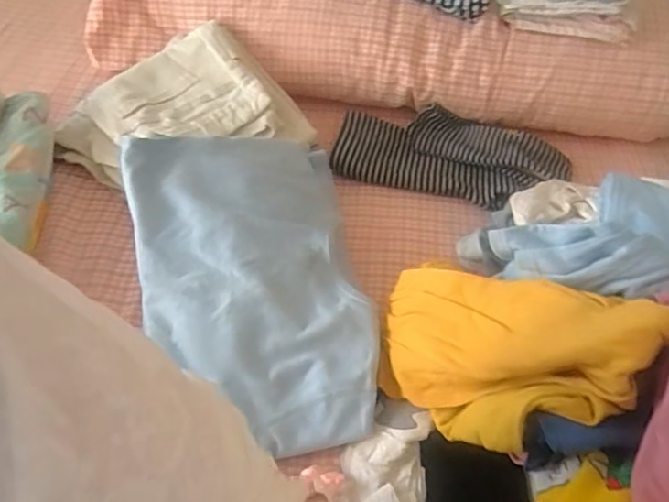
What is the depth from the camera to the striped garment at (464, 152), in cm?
76.4
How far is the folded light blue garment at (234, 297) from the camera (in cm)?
55.9
